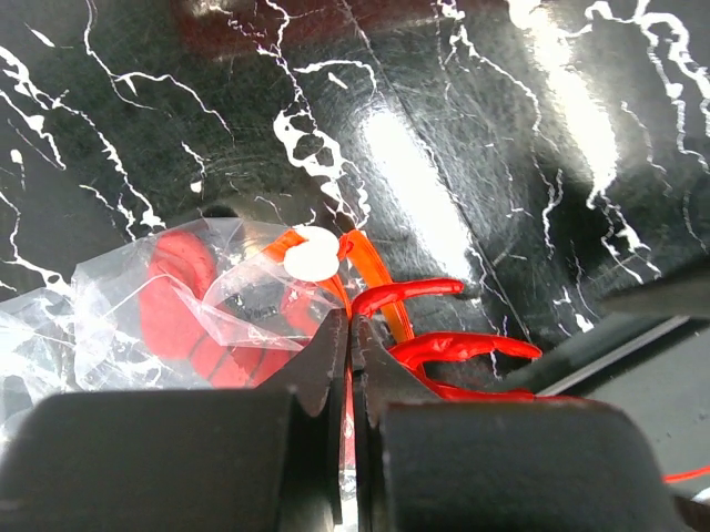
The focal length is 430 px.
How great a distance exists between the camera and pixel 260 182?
0.229 metres

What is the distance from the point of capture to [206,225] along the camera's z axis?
23.1 centimetres

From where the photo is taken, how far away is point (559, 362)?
271 mm

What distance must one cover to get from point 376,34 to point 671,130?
16.7 cm

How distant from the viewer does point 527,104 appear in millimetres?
224

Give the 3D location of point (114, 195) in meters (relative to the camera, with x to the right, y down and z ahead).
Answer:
(-0.128, -0.039, 0.226)

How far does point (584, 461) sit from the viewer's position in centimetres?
3.2

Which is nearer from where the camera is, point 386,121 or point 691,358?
point 386,121

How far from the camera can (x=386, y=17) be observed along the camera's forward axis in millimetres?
209

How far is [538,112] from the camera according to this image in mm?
226

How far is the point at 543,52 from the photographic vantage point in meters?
0.218

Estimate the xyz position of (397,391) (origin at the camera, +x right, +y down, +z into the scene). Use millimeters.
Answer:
(8, 24, 86)

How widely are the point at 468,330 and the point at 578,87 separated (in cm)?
14.5

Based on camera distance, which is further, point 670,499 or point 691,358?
point 691,358

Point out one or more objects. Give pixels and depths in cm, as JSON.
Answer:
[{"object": "bag", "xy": [145, 299], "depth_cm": 21.9}]

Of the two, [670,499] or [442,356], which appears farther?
[442,356]

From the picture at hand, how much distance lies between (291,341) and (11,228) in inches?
6.60
